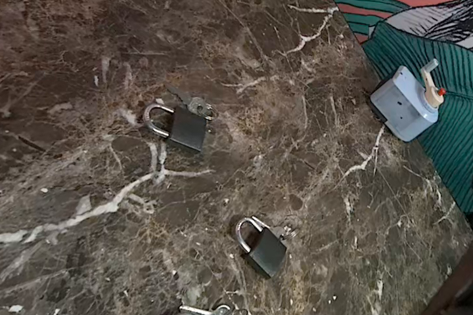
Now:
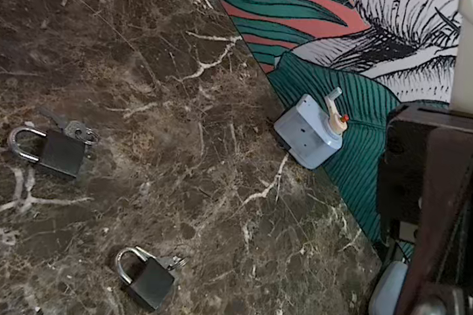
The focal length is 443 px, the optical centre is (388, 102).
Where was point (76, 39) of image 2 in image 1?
[194, 17]
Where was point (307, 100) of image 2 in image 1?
[403, 72]
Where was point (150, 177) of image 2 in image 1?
[262, 150]
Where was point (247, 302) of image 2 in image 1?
[351, 272]
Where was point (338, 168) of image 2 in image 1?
[431, 141]
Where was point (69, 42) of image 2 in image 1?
[188, 22]
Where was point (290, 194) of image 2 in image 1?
[387, 166]
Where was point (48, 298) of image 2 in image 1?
[182, 262]
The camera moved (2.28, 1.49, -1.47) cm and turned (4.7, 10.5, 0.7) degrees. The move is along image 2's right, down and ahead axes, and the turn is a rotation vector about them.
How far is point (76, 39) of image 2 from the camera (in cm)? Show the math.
Same point in image 1: (194, 17)
Lens distortion: small, but non-square pixels can throw off triangulation
Estimated depth: about 42.5 cm
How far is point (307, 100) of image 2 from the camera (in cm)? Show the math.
Same point in image 1: (403, 72)
Lens distortion: small
Without the rotation = (403, 72) rotated by (-4.7, -10.5, -0.7) degrees = (321, 109)
Parallax in x = 321 - 307 = 14 px
Pixels from centre = 321 - 388 = -67 px
Depth = (focal length * move right - pixels from centre * move ahead) / parallax = (443 * 2.28 - (-67) * (-1.47)) / 14 = (1010.04 - 98.49) / 14 = 911.55 / 14 = 65.1 cm
